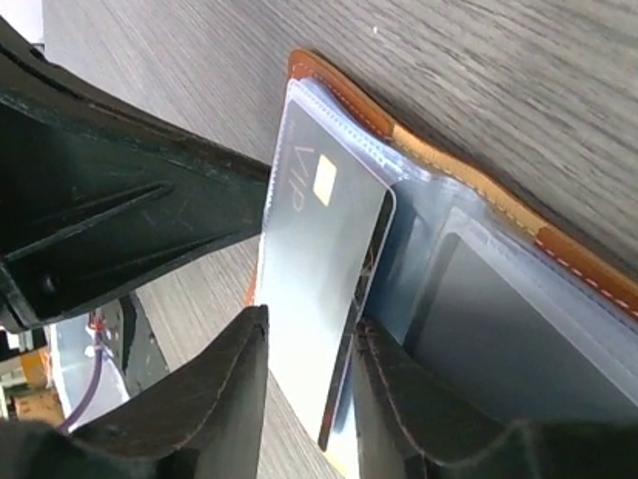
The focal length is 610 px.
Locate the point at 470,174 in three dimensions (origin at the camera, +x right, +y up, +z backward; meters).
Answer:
(0.031, 0.013, -0.122)

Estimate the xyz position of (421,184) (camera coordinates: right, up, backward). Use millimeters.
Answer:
(22, 12, -128)

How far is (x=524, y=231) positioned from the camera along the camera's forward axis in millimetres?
111

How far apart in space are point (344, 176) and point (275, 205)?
3.8cm

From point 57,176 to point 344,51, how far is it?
8.3 cm

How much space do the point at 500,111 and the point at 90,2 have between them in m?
0.360

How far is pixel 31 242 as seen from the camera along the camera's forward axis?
6.27 inches

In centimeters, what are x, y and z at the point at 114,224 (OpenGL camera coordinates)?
(-5.8, 0.4, -17.2)

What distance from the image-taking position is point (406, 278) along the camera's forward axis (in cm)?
13.5

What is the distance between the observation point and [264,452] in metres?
0.249

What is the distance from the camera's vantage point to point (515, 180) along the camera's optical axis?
116mm

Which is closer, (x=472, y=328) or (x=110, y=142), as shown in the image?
(x=472, y=328)

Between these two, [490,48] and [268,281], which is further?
[268,281]

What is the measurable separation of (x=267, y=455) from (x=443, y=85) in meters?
0.175

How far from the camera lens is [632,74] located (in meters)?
0.094

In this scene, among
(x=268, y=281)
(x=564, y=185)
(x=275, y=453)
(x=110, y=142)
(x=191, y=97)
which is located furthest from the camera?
(x=191, y=97)

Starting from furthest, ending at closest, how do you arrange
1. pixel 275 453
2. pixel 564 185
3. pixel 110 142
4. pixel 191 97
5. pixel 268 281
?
1. pixel 191 97
2. pixel 275 453
3. pixel 268 281
4. pixel 110 142
5. pixel 564 185

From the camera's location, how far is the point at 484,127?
12.1 cm

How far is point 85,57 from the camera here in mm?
432

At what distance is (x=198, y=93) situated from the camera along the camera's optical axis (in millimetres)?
254

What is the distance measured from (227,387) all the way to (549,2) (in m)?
0.085

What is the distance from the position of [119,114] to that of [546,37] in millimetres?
114

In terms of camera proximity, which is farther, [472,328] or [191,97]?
[191,97]
